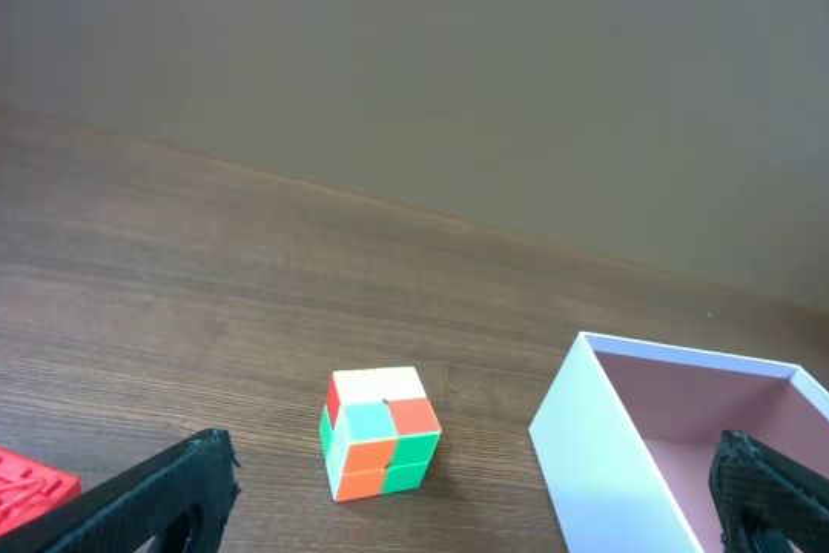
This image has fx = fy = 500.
Which direction, right or left from the camera's perspective, does the red block toy travel if someone pushes it directly toward the colour cube at 379,427? right
If someone wants the gripper to back off from the red block toy, which way, right or left, should they move it in the camera's view? right
